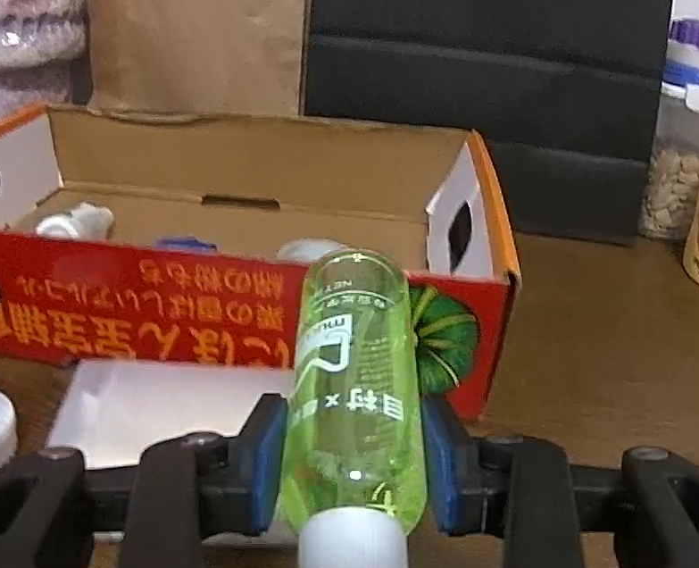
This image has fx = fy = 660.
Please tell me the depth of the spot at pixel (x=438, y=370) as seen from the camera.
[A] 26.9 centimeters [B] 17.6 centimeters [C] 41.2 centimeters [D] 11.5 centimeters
A
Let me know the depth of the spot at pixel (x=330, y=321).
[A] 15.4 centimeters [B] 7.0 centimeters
A
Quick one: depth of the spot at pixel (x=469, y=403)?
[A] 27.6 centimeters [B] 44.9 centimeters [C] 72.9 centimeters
A
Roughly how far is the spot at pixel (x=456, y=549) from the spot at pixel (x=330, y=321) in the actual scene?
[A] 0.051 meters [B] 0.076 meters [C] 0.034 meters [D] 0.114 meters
D
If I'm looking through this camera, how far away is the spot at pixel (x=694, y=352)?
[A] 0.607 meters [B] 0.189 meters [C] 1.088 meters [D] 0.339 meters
D
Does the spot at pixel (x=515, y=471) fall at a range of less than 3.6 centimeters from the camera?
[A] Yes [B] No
B
